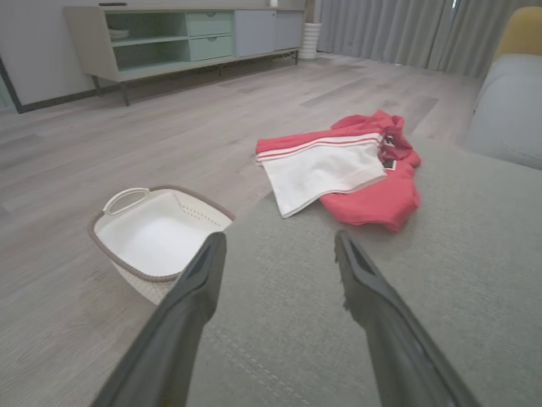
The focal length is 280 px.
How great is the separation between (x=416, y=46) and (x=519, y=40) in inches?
51.76

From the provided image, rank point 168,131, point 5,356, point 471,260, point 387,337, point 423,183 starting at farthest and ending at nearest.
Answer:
point 168,131 > point 5,356 > point 423,183 > point 471,260 > point 387,337

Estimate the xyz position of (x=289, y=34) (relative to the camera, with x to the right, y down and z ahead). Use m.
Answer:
(0.183, -1.615, 2.682)

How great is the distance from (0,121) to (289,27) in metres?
2.343

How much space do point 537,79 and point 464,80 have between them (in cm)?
209.1

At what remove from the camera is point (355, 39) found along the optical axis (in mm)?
3510

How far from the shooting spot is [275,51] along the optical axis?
2600 mm

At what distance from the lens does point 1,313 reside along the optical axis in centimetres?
58.6

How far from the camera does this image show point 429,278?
219mm

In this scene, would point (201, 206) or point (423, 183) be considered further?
point (201, 206)

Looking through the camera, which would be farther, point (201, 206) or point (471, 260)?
point (201, 206)

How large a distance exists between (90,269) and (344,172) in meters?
0.697

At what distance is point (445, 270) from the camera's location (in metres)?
0.224

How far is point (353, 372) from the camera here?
172 mm

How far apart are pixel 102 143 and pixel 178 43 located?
103.0cm

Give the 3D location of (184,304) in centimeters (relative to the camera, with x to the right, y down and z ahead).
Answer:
(-2.3, 2.7, 7.2)

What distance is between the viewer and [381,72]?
2837mm

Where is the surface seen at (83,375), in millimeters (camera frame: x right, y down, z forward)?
(-350, 322, 497)

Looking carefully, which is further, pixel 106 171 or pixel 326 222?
pixel 106 171

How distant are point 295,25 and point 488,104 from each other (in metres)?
2.281

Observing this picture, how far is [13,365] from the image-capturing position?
1.656ft

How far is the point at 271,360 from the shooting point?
18.5 centimetres

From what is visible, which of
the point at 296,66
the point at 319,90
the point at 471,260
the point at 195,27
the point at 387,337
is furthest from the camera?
the point at 296,66
